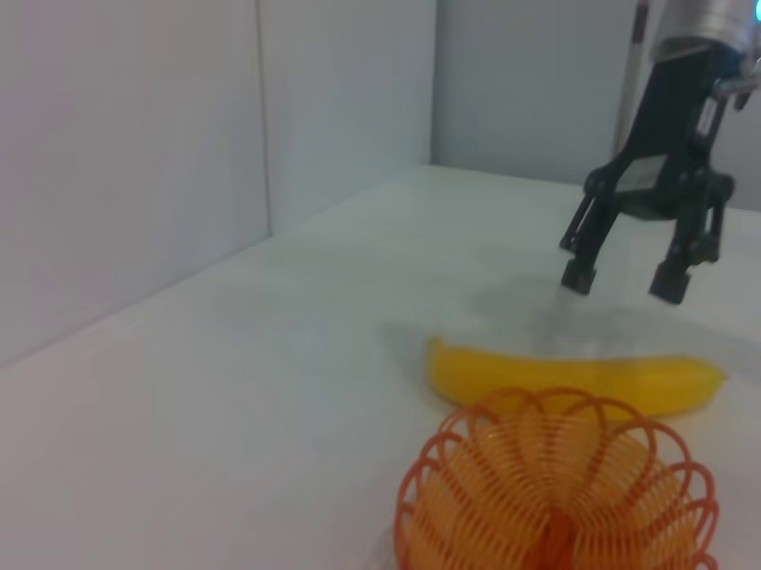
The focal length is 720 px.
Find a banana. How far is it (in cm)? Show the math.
Pixel: (661, 385)
Opposite edges: (430, 370), (716, 391)
Apparent size = sqrt((716 - 430)^2 + (391 - 370)^2) = 287 px
Physical size: about 17.5 cm
Depth = focal length * physical size / apparent size = 720 * 17.5 / 287 = 43.9 cm
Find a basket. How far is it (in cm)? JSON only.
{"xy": [529, 489], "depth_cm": 35.8}
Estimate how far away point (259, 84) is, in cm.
65.4
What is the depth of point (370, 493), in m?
0.378
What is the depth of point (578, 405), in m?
0.377
